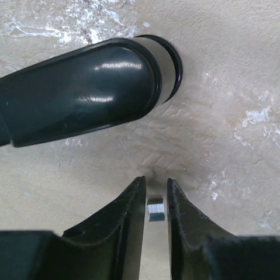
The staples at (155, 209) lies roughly 2 centimeters from the fingertips.
